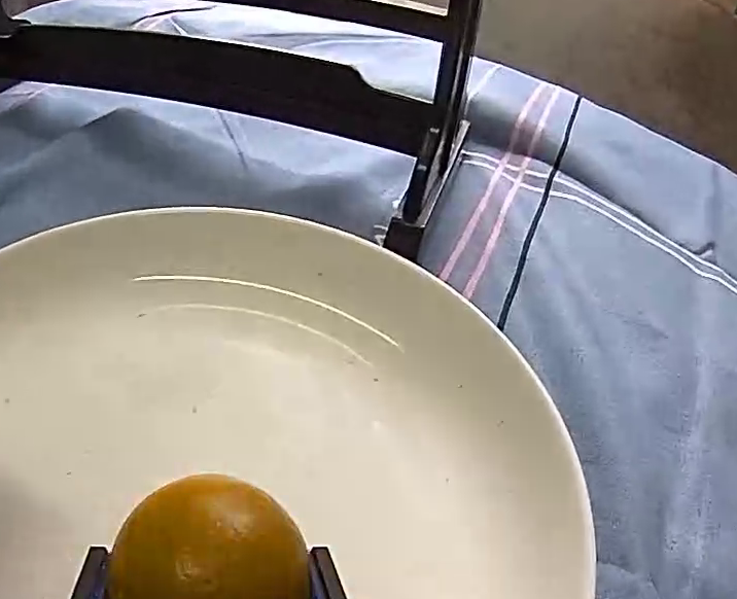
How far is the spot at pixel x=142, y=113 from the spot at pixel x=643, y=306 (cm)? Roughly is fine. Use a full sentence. A straight line from the spot at pixel x=142, y=113 to the spot at pixel x=643, y=306 would be 32cm long.
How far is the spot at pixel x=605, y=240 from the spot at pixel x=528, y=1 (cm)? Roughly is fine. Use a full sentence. A straight line from the spot at pixel x=605, y=240 to the spot at pixel x=528, y=1 would be 69cm long.
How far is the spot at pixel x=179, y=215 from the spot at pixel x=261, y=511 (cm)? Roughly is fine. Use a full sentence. A straight line from the spot at pixel x=179, y=215 to the spot at pixel x=261, y=511 would be 18cm long.
